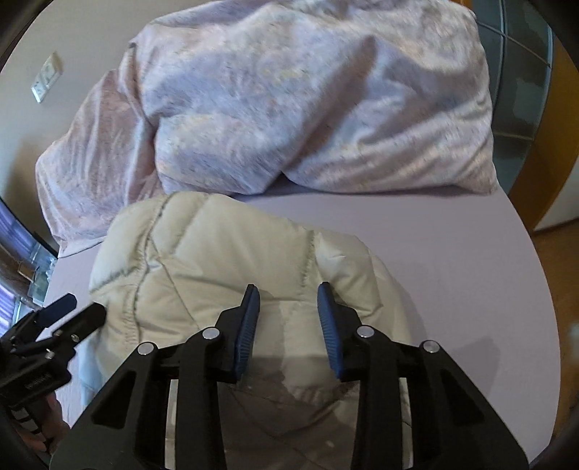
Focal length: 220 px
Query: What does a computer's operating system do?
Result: It manages the computer's hardware and lets other programs run on it.
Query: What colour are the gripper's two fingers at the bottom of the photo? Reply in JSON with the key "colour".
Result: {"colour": "black"}
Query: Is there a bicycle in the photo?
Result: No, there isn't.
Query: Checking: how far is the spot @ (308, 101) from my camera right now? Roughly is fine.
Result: ~0.22 meters.
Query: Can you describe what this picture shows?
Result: A black gripper reaches towards crumpled pale fabric on a flat, light surface, with a bunched patterned cloth lying behind it.
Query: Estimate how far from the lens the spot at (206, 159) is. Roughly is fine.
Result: ~0.30 meters.
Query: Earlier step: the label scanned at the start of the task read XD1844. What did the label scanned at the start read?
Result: XD1844
